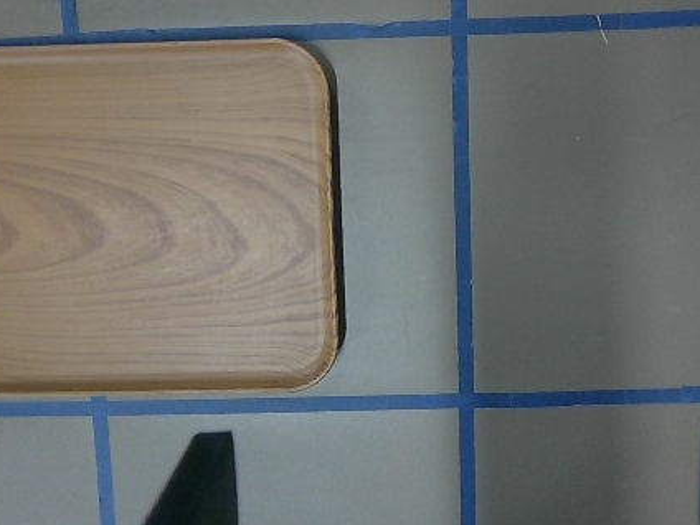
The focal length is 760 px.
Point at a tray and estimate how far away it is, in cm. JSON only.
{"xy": [104, 217], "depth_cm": 49.3}
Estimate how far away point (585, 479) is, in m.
0.506
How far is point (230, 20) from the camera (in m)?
0.478
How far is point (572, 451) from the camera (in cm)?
50.4
